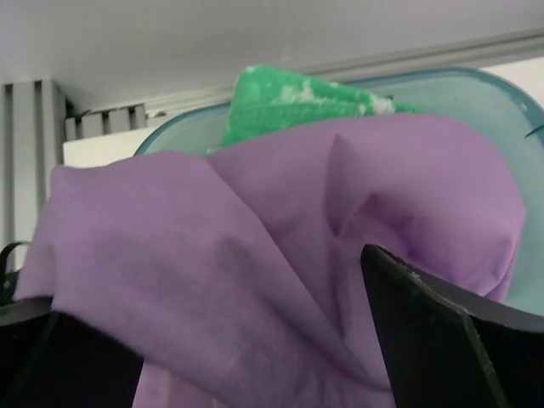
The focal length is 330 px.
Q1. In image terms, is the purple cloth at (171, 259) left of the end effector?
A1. Yes

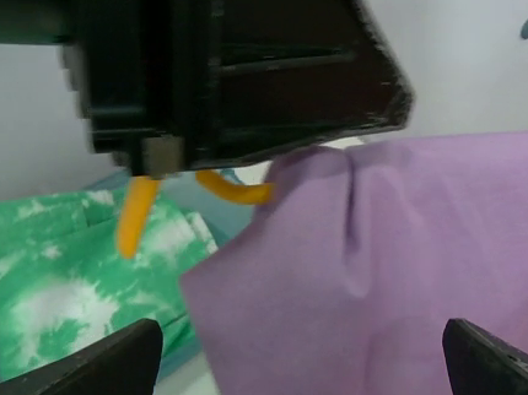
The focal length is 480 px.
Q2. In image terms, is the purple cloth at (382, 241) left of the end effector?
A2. No

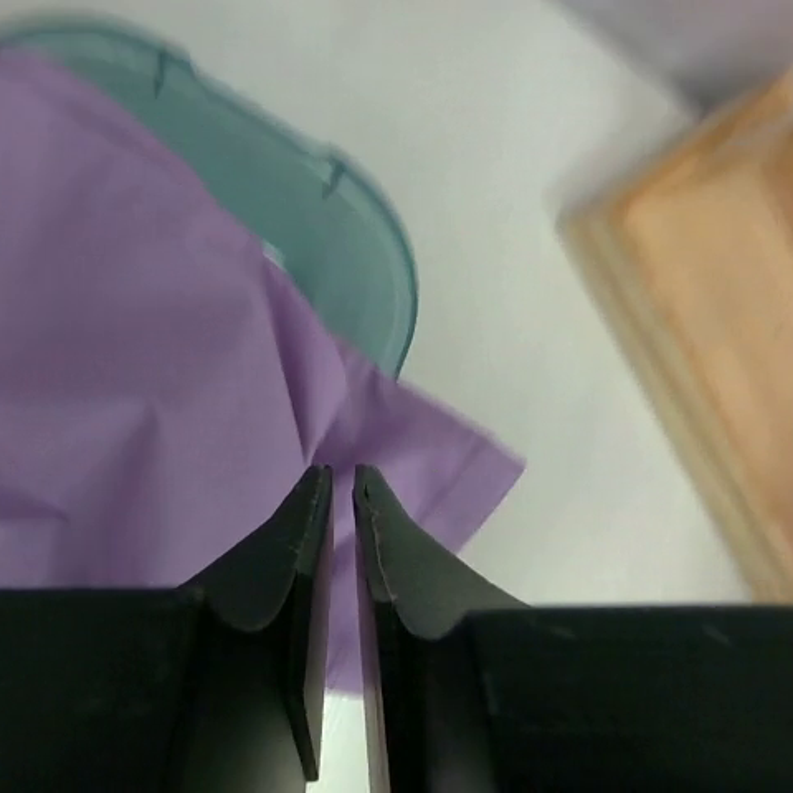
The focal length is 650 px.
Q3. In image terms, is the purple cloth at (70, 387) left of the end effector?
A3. Yes

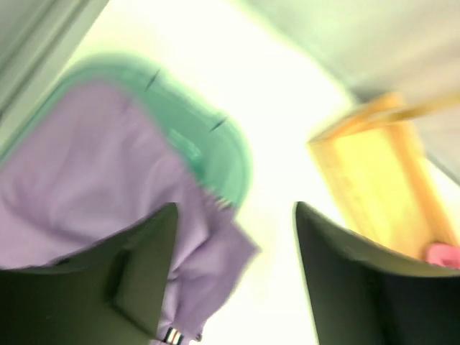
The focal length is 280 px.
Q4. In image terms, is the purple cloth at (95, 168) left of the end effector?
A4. Yes

